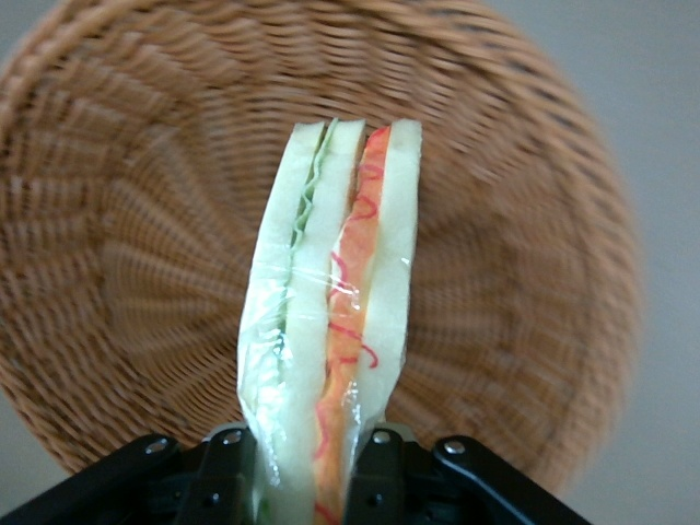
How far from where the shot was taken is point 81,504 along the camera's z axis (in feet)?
0.30

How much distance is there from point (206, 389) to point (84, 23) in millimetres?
185

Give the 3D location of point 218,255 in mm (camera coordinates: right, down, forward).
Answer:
(-70, -7, 222)

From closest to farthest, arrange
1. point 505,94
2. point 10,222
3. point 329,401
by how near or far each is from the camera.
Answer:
point 329,401 < point 505,94 < point 10,222

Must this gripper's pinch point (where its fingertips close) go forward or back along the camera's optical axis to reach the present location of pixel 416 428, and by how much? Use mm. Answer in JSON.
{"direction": "forward", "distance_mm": 76}

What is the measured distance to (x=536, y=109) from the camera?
0.14 m

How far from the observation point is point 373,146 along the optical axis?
0.470 feet

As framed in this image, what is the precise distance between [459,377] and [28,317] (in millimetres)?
223

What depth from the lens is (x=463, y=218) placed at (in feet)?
0.66

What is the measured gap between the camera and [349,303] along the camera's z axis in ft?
0.40

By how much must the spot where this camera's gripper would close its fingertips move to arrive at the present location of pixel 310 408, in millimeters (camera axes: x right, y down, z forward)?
(1, -15, -51)

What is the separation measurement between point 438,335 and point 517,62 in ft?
0.43

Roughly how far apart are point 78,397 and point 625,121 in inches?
12.17

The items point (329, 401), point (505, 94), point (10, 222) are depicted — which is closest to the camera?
point (329, 401)

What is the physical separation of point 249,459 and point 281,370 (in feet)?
0.08

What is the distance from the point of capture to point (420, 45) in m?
0.15

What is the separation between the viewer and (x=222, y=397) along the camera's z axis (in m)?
0.25

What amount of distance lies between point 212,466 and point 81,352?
0.17 m

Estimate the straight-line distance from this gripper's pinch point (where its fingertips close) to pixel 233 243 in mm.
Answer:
99

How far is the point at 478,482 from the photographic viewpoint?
0.10 metres

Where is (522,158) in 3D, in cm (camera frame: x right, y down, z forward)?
(6.6, -4.3, 16.5)

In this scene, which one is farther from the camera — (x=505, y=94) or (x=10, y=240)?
(x=10, y=240)

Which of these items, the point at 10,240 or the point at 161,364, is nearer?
the point at 10,240

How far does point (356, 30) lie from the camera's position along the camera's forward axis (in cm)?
15.7

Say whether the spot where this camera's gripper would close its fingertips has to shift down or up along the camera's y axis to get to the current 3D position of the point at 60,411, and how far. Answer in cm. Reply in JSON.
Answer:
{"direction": "down", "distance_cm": 2.4}

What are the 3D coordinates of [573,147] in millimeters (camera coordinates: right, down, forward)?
(77, -42, 147)

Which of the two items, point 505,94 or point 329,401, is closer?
point 329,401
